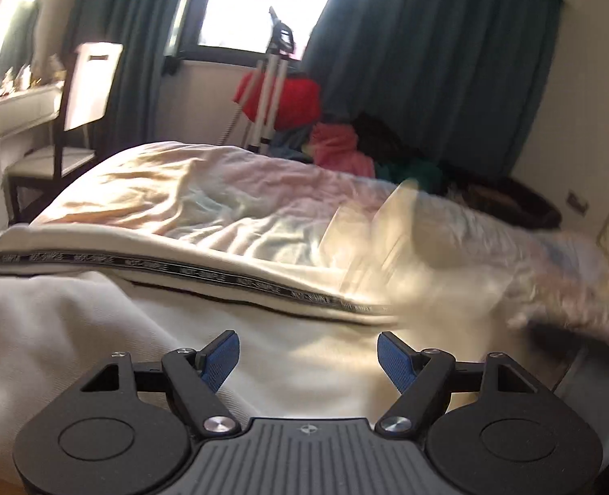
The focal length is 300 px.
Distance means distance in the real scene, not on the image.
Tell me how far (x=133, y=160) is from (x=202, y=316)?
413 millimetres

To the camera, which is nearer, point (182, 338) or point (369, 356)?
point (182, 338)

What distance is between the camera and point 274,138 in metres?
1.521

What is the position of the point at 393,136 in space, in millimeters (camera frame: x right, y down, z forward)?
(480, -611, 1530)

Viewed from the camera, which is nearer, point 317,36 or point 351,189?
point 351,189

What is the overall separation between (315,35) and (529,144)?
65.67 inches

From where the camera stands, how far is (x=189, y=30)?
4.552 feet

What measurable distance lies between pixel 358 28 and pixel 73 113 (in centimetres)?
146.1

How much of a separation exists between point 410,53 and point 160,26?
4.672 ft

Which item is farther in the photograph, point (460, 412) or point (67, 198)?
point (67, 198)

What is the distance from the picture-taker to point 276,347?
0.894 ft

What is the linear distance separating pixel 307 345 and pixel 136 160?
486 millimetres

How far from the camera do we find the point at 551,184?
1482 millimetres

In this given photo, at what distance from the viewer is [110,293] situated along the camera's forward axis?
18.5 centimetres

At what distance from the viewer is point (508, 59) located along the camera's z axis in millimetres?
1402

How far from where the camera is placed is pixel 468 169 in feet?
6.072

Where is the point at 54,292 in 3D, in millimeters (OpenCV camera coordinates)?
(-173, 28, 154)

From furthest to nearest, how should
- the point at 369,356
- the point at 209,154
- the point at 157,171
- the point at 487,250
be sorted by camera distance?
the point at 487,250
the point at 209,154
the point at 157,171
the point at 369,356

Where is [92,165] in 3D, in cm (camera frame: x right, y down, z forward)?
(-102.4, -41.4, 116.0)

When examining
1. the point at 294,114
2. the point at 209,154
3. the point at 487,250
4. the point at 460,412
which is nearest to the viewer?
the point at 460,412

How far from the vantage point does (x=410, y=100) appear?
159.6 centimetres

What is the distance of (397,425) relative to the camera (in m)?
0.058

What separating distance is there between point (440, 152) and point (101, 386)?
6.772ft
